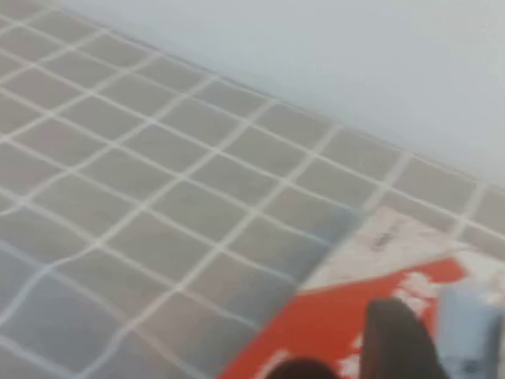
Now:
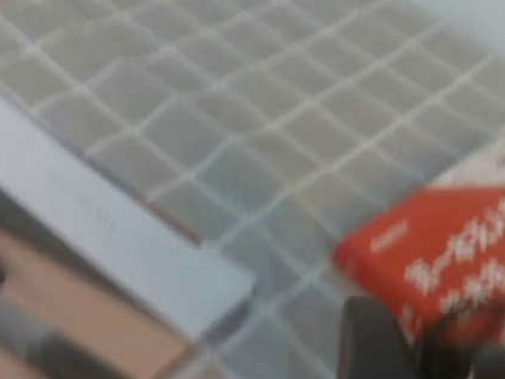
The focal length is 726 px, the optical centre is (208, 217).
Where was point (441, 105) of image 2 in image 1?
[295, 188]
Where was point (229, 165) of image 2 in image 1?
[44, 307]
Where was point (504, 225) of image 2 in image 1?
hidden
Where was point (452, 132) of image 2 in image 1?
[313, 217]
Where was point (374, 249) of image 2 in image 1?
out of view
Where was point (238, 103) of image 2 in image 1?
[49, 221]
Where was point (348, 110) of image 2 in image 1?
[190, 210]
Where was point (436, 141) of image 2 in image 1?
[298, 231]
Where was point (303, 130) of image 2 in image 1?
[137, 244]
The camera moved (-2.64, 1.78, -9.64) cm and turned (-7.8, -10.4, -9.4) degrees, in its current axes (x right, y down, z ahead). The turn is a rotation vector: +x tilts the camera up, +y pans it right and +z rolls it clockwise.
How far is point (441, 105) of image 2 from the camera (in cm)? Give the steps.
Same point in image 1: (295, 188)
Lens distortion: small
Without the rotation = (295, 188) rotated by (7.8, 10.4, 9.4) degrees = (447, 112)
Disparity in y = 112 − 105 = 7 px, too small to triangulate
Estimated depth ≈ 49.3 cm
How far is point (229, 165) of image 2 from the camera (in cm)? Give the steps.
Same point in image 1: (44, 307)
Lens distortion: small
Without the rotation = (44, 307) rotated by (7.8, 10.4, 9.4) degrees = (175, 190)
Disparity in x = 175 − 229 = -54 px
Pixels from centre = 175 − 208 = -33 px
Depth = (focal length × move right − pixels from centre × move ahead) / disparity = (726 × (-2.64) − (-33) × (-9.64)) / (-54) = (-1916.64 − 318.12) / (-54) = -2234.76 / (-54) = 41.4 cm
